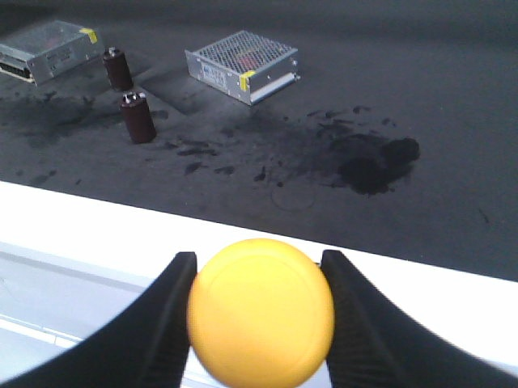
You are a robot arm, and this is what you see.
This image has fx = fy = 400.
1. Looking at this photo, what's the depth of the metal box at (x=247, y=65) (centimetres)? Round it.
51
2. Width of the metal box at (x=247, y=65) please. [centimetres] Round it.
13
